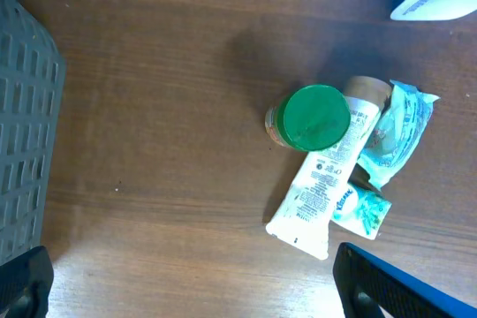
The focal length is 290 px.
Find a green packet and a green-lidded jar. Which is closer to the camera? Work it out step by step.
Green packet: pixel (362, 207), depth ≈ 33.7 cm
Green-lidded jar: pixel (306, 120), depth ≈ 27.8 cm
Compare the depths: 27.8 < 33.7
Closer to the camera: green-lidded jar
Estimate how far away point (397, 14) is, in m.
0.33
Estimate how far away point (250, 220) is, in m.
0.37
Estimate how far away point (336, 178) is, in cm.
31.3
